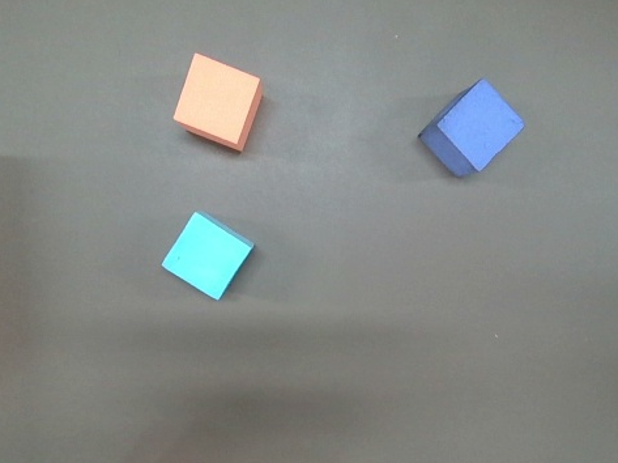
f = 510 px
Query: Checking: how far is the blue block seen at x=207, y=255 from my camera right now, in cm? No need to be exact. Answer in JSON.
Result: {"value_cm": 46}
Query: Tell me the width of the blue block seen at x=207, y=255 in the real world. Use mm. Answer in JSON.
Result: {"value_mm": 63}
